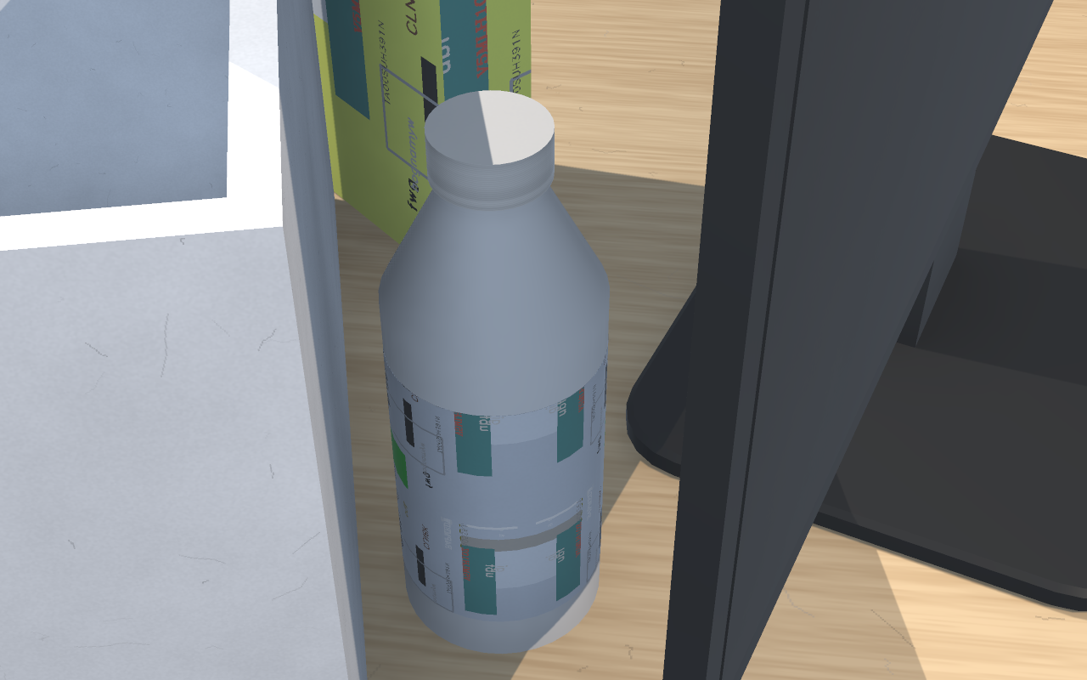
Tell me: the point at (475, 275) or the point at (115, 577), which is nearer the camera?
the point at (115, 577)
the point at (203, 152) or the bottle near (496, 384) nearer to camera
the bottle near (496, 384)
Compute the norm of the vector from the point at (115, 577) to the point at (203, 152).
31.2 cm
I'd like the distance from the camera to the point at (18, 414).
25.4 cm
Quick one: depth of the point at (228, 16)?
53.6 cm
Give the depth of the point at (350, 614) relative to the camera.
35.9 cm
